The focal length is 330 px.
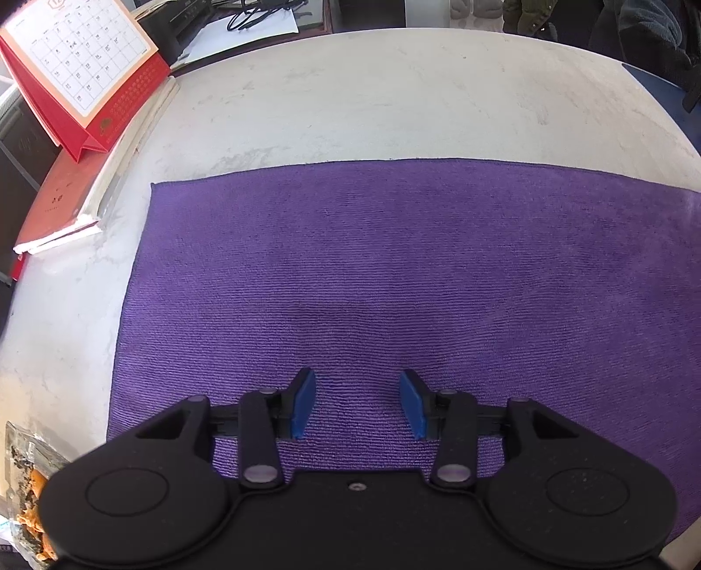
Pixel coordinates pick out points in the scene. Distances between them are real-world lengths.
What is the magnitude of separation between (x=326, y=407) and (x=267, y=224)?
0.124 meters

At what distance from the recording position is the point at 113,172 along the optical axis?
0.239m

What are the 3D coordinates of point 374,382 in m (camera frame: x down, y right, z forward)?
(0.041, 0.009, 0.160)

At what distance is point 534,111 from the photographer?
0.763 feet

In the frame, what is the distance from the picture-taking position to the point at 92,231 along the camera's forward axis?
0.235m

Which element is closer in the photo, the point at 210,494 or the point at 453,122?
the point at 210,494

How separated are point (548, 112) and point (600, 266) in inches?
6.77

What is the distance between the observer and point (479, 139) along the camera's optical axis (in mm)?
221

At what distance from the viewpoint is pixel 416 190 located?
20.4cm

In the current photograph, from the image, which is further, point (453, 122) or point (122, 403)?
point (453, 122)

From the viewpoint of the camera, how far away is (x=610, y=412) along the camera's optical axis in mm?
133

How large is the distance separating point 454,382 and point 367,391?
0.044 metres

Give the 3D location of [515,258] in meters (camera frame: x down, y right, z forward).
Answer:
(-0.025, 0.095, 0.177)

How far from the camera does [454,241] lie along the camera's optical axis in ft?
0.609

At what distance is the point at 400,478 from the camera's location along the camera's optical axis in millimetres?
61

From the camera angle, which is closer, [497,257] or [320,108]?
[497,257]

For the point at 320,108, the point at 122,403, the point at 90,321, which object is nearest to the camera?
the point at 122,403

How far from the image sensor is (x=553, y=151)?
0.211m

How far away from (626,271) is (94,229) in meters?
0.444

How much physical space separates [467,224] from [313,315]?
0.354 feet

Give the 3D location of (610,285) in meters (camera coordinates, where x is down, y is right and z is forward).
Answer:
(-0.010, 0.162, 0.161)

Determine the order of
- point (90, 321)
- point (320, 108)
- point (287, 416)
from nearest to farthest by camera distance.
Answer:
point (287, 416) < point (90, 321) < point (320, 108)

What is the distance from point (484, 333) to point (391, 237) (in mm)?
78
